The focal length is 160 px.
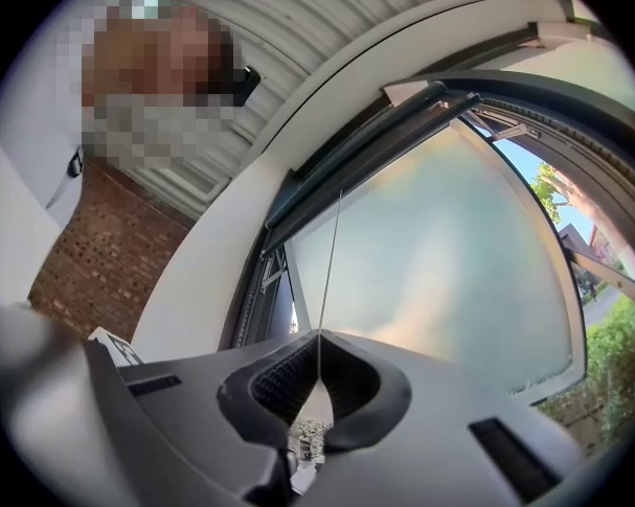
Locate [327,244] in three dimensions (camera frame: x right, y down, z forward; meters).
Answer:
(0.040, -0.036, 0.599)

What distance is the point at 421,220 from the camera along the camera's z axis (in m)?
0.385

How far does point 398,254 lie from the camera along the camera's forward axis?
42.0 centimetres

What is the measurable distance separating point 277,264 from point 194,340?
0.406m

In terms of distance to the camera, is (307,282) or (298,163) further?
(298,163)

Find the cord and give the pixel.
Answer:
[330,267]

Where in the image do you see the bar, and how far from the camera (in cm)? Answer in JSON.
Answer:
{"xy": [406, 114], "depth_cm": 32.6}

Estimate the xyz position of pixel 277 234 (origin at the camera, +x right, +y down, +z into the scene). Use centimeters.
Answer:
(-17.1, -8.1, 66.7)

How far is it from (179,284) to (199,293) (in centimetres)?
6.8

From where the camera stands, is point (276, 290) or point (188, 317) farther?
point (276, 290)

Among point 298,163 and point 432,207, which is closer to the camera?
point 432,207

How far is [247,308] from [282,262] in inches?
9.87

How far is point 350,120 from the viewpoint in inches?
34.68

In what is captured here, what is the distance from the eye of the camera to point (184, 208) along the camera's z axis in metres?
1.378

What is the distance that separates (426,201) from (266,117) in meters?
1.446

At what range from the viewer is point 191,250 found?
0.467 metres

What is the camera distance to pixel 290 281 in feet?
2.113

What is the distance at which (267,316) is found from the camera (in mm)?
529

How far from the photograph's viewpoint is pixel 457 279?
0.301 meters
